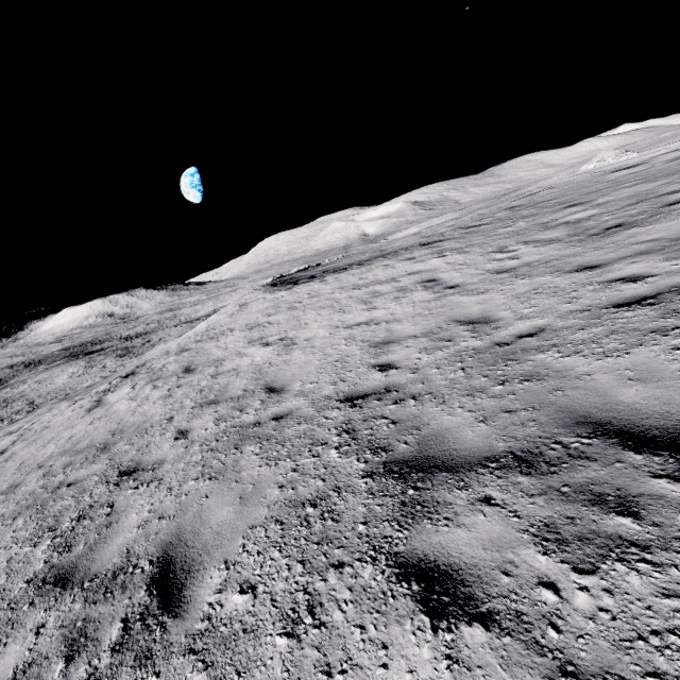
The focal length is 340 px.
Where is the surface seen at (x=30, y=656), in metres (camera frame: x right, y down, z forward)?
(-2.58, 2.64, 2.84)

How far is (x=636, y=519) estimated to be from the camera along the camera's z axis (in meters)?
2.01

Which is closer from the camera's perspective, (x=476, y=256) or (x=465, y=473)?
(x=465, y=473)

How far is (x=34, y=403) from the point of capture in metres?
41.0

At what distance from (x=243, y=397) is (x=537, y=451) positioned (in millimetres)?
5731

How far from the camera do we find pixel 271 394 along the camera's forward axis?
22.3 ft

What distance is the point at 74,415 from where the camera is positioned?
12.4m

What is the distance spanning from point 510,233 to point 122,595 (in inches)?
530

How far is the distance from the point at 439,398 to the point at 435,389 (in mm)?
308

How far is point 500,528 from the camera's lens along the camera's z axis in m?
2.27

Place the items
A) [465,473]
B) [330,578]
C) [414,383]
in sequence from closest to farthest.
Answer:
[330,578] < [465,473] < [414,383]

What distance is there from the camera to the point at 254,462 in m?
4.45

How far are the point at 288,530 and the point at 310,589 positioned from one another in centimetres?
69

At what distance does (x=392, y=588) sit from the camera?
2.15 meters

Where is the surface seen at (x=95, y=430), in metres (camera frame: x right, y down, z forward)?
(-6.52, 2.42, 9.05)

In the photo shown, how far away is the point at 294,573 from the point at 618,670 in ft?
6.24

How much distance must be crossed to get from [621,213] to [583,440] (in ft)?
30.8

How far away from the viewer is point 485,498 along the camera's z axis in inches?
100

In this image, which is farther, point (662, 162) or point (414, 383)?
point (662, 162)

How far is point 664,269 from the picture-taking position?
17.2 feet

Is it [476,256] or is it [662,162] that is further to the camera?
[662,162]

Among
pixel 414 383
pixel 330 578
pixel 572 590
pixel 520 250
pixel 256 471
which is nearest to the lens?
pixel 572 590

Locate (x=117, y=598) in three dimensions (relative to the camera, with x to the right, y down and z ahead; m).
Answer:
(-2.00, 2.32, 3.05)
